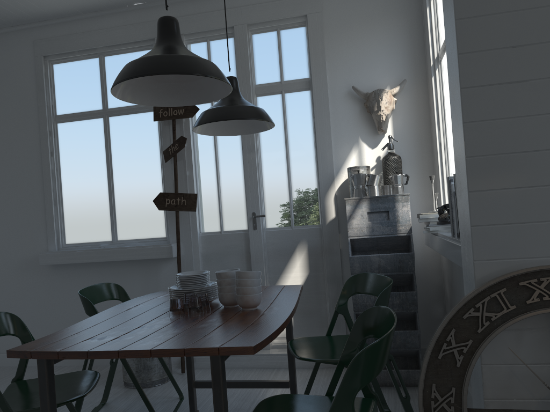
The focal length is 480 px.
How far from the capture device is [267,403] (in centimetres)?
212

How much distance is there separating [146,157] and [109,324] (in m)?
2.76

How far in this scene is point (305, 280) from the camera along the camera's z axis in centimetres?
459

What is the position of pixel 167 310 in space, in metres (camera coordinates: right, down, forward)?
(-0.62, 0.55, 2.74)

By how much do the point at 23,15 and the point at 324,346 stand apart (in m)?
4.51

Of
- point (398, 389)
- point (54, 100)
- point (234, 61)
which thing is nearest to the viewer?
point (398, 389)

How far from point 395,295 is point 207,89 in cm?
210

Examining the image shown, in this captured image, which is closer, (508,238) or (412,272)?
(508,238)

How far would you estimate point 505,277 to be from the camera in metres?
1.95

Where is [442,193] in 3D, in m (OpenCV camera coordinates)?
(1.39, -0.18, 3.95)

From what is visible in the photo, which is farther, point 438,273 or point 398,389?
point 438,273

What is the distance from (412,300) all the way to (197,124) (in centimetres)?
212

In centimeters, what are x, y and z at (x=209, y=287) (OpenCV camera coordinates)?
(-38, 43, 280)

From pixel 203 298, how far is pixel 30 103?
5.37m

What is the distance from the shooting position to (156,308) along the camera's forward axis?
281 centimetres

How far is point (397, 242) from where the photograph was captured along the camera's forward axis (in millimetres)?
3855

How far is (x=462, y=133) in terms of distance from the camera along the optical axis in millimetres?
2056

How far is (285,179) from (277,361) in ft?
5.65

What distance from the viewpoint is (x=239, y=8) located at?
4637mm

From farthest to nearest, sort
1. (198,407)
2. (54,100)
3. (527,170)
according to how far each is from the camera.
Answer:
(54,100), (198,407), (527,170)

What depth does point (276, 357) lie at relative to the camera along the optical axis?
4.44 m

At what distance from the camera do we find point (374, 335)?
6.94ft
